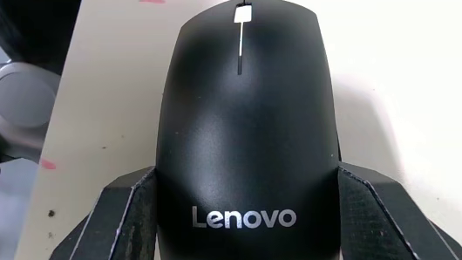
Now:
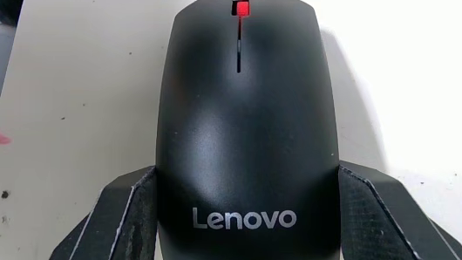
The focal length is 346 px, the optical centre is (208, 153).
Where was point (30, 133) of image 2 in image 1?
[75, 160]
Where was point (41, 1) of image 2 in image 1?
[85, 49]
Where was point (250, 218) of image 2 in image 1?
moved
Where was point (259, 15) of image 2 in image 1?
moved
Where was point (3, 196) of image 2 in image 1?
[50, 215]
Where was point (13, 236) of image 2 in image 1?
hidden
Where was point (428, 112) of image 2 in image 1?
[412, 149]
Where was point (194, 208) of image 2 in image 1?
moved
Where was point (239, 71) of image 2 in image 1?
moved
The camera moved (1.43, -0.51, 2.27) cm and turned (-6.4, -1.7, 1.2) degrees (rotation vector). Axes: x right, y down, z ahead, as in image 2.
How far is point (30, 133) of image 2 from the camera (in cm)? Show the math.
Same point in image 1: (75, 160)
Lens distortion: small
Without the rotation = (75, 160) rotated by (6.4, 1.7, -1.2) degrees = (86, 124)
Parallax in x = 86 - 30 = 56 px
Pixels from centre = 86 - 208 = -122 px
Depth = (focal length * move right - pixels from centre * move ahead) / parallax = (346 * 1.43 - (-122) * 2.27) / 56 = (494.78 - (-276.94)) / 56 = 771.72 / 56 = 13.8 cm
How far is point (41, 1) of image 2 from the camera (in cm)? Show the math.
Same point in image 1: (85, 49)
Lens distortion: small
Without the rotation = (85, 49) rotated by (6.4, 1.7, -1.2) degrees = (89, 9)
Parallax in x = 89 - 41 = 48 px
Pixels from centre = 89 - 208 = -119 px
Depth = (focal length * move right - pixels from centre * move ahead) / parallax = (346 * 1.43 - (-119) * 2.27) / 48 = (494.78 - (-270.13)) / 48 = 764.91 / 48 = 15.9 cm
